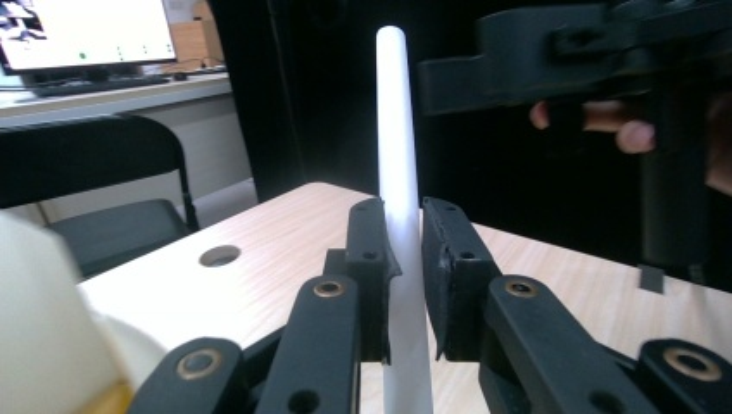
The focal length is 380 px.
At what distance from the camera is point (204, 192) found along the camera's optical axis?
1.747 metres

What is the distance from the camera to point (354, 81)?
4.495ft

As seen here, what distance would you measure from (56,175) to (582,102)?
0.970 meters

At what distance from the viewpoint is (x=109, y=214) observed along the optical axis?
1.142m

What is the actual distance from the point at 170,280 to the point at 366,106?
1.069m

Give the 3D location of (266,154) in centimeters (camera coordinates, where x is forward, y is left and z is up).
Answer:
(151.5, 40.2, 21.4)

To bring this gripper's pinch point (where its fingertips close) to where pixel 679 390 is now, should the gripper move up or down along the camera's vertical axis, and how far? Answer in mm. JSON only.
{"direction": "down", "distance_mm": 17}

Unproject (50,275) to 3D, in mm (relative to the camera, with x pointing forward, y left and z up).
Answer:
(97, 83, -18)

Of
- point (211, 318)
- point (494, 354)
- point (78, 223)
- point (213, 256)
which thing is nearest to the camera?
point (494, 354)

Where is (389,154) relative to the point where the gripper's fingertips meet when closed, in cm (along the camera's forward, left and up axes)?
(1.1, 0.2, 2.5)

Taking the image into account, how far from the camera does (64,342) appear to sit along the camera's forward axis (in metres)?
0.096

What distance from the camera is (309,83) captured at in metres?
1.490

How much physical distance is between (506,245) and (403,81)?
1.211 feet

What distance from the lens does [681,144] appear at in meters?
0.177

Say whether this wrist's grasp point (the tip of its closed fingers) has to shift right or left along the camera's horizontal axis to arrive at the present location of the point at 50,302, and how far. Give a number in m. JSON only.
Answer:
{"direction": "left", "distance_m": 0.091}

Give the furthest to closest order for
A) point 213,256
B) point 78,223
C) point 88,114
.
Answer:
point 88,114 > point 78,223 > point 213,256

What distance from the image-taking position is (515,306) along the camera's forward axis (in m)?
0.064

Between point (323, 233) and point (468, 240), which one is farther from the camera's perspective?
point (323, 233)

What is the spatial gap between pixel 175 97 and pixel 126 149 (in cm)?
74.9

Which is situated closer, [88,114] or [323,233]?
[323,233]

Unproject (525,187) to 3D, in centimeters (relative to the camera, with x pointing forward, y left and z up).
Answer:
(108.8, -46.3, 5.9)

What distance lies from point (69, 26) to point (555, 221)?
181.6 cm

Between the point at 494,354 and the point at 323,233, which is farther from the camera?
the point at 323,233

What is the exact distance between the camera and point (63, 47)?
54.39 inches

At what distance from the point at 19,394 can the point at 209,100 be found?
1.766 metres

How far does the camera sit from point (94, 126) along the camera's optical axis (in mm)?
782

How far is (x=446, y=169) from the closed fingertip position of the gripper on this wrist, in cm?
114.5
